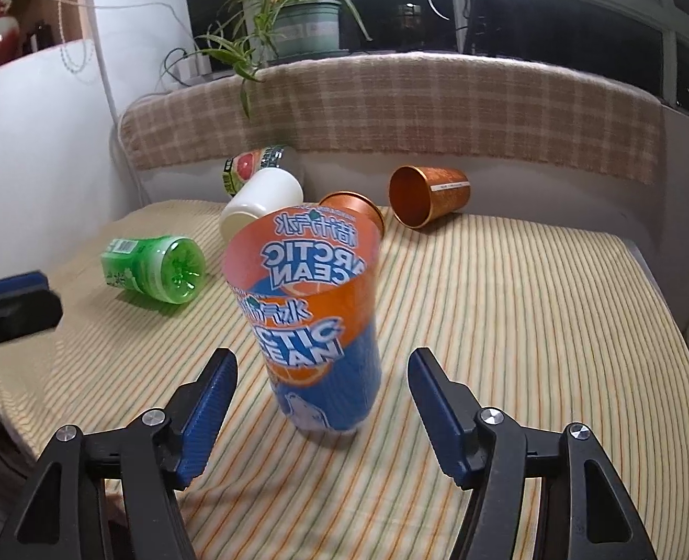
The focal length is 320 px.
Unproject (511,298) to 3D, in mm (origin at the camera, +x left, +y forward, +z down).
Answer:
(-150, 262, 17)

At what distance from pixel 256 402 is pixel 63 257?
527 mm

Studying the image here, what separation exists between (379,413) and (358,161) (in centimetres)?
34.0

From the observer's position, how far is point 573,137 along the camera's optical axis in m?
0.304

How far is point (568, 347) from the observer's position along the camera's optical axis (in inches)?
8.25

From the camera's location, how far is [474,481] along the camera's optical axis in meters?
0.064

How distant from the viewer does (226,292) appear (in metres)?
0.301

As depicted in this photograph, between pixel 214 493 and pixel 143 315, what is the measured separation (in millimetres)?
204

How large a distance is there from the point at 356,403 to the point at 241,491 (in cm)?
8.9

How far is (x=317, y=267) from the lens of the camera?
0.147 m

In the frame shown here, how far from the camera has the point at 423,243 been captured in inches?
13.28

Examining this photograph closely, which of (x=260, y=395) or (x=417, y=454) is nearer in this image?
(x=417, y=454)

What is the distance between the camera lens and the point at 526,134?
0.329 m

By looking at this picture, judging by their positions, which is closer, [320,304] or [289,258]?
[320,304]

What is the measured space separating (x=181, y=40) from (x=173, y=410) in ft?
2.887

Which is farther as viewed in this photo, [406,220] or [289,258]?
[406,220]

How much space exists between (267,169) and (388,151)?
0.163 metres

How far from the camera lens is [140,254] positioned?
262mm

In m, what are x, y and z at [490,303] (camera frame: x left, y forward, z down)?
(-0.127, 0.259, 0.021)

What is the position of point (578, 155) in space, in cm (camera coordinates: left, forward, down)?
(-31.0, 31.5, -15.8)

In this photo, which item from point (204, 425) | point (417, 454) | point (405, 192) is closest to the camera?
point (204, 425)

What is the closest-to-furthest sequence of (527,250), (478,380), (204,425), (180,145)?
(204,425) → (478,380) → (527,250) → (180,145)

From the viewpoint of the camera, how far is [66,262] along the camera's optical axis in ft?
1.281
